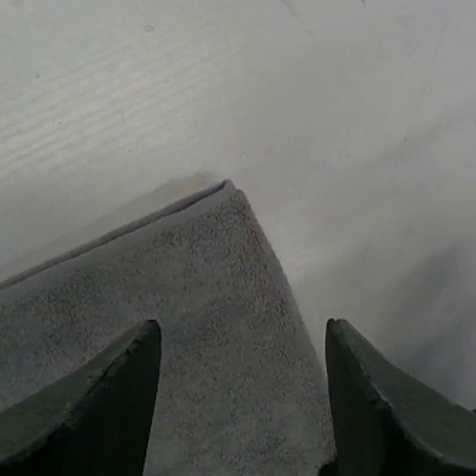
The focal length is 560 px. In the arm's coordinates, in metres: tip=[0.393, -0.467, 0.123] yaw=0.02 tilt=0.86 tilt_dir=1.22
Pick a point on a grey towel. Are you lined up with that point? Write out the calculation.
Grey towel: pixel (239, 445)
Where the gripper would land if it went straight down: (171, 280)
Error right in the picture ≈ 0.031 m
Error up in the picture ≈ -0.079 m
Picture right, in the arm's axes = (cos(yaw), sin(yaw)) = (cos(0.02), sin(0.02)) = (1.000, 0.020)
Picture up, in the arm's axes = (-sin(yaw), cos(yaw)) = (-0.020, 1.000)
Move = error right · picture right + error up · picture up = 0.031 · (1.000, 0.020) + (-0.079) · (-0.020, 1.000) = (0.033, -0.078) m
Target = tip + move = (0.393, -0.467) + (0.033, -0.078) = (0.426, -0.545) m
Distance to move = √(0.033² + (-0.078)²) = 0.085 m
Lined up (within 0.02 m)? 0.085 ≥ 0.02, so no
